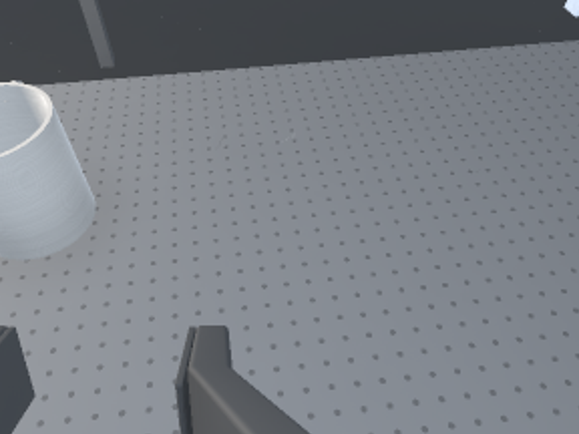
The range offset of pixel 577,115 beyond the mug near 15,185 is 168 millimetres.
From the lens, pixel 21,117 is about 312 millimetres away.
The distance between the lens and pixel 93,191 is 348 millimetres.
The camera depth at pixel 545,278 is 303 millimetres.
Looking through the camera, pixel 37,348 is about 255 millimetres away.
From the viewpoint of this photo, pixel 380,364 is 256 millimetres away.
The estimated depth of pixel 389,79 from the camera is 464 millimetres.
